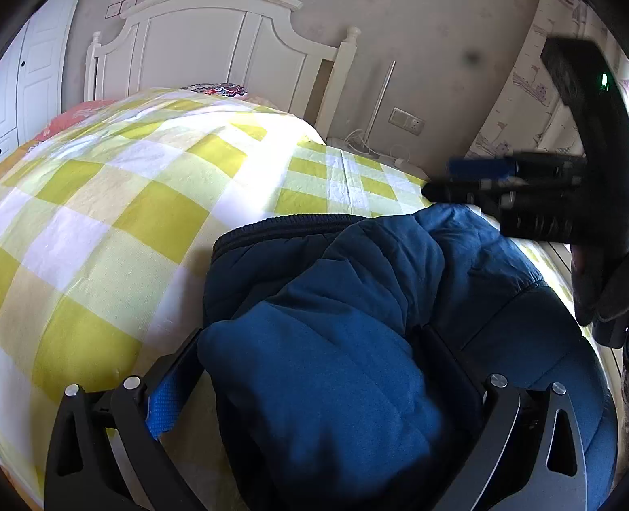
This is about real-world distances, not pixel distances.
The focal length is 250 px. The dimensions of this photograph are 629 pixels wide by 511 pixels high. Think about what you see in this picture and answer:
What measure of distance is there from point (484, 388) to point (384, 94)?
1213mm

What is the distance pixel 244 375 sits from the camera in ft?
0.221

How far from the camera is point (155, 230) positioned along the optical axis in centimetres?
14.2

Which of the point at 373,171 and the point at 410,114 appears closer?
the point at 373,171

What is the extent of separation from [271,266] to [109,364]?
0.340 feet

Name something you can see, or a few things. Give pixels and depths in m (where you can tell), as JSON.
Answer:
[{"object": "white headboard", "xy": [215, 45]}, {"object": "dark blue puffer jacket", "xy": [352, 300], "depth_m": 0.096}, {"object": "yellow-and-white checked bed cover", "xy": [122, 219], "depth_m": 0.129}]

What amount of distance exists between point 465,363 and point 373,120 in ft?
3.892

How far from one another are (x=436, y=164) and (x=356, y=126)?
1.544 feet

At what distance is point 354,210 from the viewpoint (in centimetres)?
29.3

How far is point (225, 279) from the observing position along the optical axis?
0.131 m

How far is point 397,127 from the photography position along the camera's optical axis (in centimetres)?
105.1

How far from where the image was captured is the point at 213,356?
7.2 cm

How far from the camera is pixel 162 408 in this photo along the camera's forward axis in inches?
2.43

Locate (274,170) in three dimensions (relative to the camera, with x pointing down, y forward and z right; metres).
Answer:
(-0.105, 0.297, -0.049)

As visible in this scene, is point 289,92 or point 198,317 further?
point 289,92

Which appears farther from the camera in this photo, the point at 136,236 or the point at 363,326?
the point at 136,236

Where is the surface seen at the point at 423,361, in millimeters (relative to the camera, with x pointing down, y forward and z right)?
(44, 91, 46)

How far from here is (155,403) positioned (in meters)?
0.059
